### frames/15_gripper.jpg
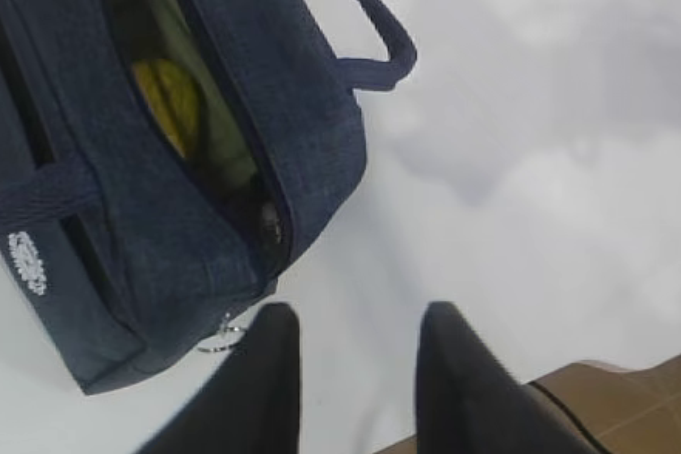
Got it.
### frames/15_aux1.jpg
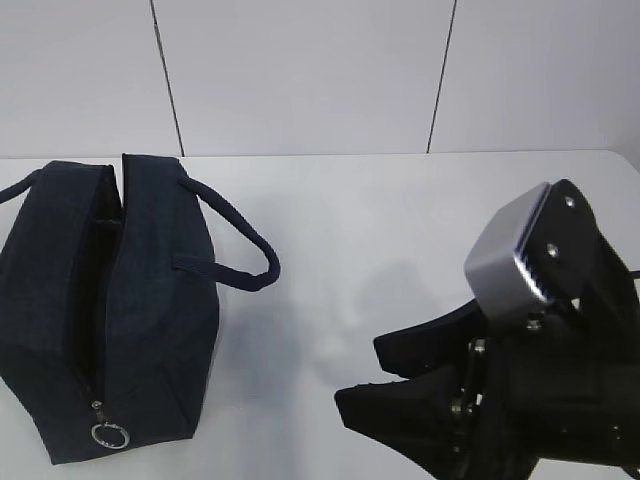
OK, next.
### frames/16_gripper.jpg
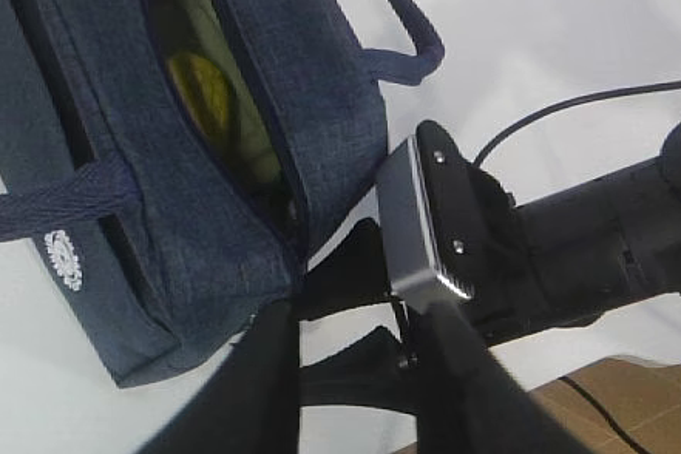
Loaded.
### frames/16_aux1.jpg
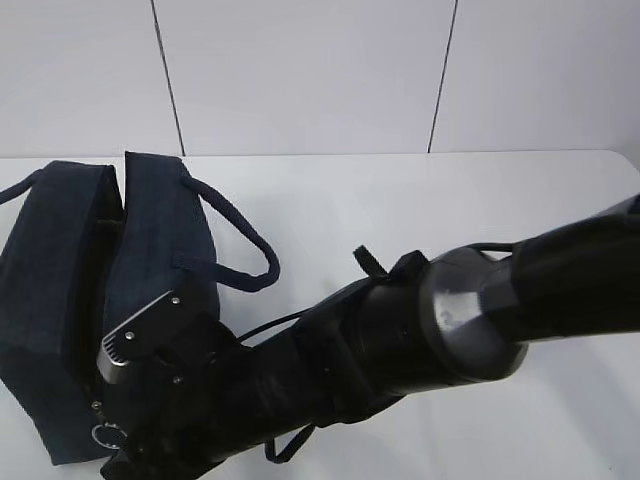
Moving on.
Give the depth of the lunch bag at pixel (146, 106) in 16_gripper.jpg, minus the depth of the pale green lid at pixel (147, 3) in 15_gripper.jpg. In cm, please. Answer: -12.4 cm
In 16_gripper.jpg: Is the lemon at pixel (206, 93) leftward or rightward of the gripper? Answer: left
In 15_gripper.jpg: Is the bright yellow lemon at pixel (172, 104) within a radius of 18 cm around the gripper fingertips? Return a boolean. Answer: false
